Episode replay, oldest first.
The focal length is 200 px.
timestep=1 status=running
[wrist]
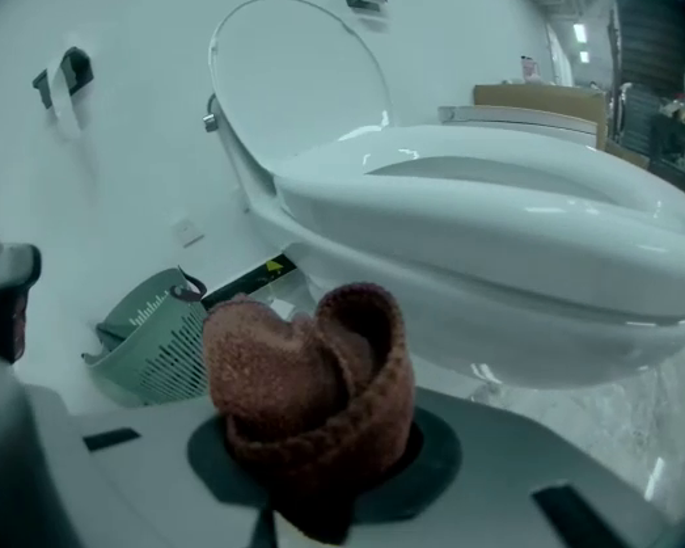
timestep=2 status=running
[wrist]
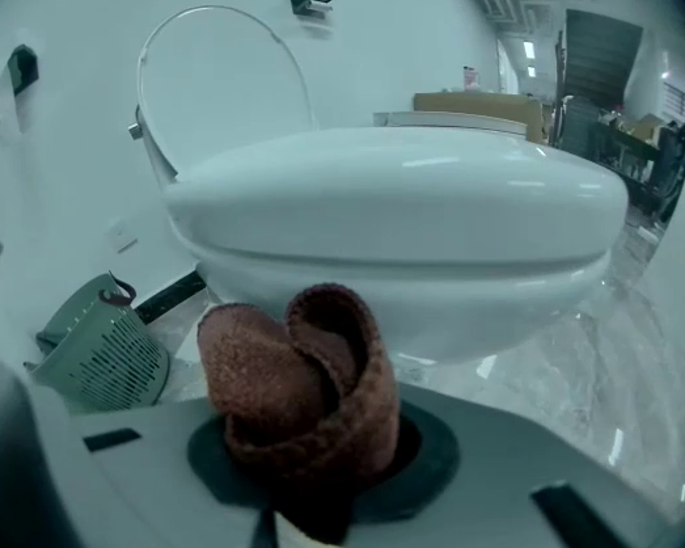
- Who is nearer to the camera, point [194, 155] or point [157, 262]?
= point [194, 155]
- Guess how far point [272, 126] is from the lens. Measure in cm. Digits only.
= 35.0
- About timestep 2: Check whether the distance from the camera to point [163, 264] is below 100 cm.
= yes
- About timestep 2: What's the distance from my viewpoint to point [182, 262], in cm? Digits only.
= 63.2
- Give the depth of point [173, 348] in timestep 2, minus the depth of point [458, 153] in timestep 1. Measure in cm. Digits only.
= 23.6
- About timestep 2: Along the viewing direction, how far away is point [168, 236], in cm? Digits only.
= 56.0
